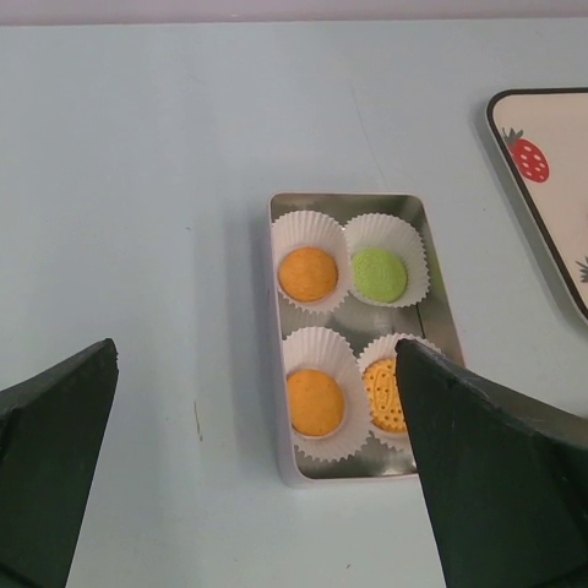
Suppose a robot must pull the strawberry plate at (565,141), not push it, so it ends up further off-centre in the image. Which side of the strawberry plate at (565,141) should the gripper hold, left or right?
right

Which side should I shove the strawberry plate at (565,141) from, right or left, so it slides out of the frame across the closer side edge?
left

